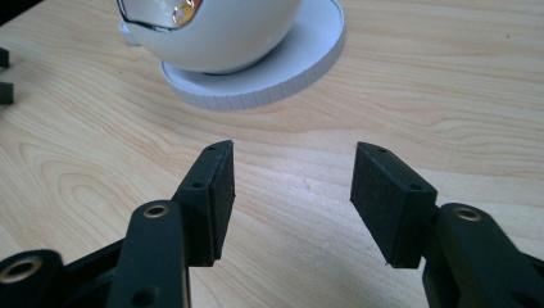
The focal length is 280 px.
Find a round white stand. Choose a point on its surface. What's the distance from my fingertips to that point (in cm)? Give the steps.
Where the fingertips would meet: at (293, 170), depth ≈ 11.2 cm
Round white stand: at (282, 77), depth ≈ 20.2 cm
Ahead = object depth - fingertip depth = 20.2 - 11.2 = 9.0 cm
Right of the fingertips ≈ -0.1 cm
Down from the fingertips ≈ -6.2 cm
Distance = √(ahead² + right² + down²) = √(9.0² + (-0.1)² + (-6.2)²) = 10.9 cm
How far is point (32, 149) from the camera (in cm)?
24.0
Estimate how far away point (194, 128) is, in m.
0.211
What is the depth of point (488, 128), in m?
0.161
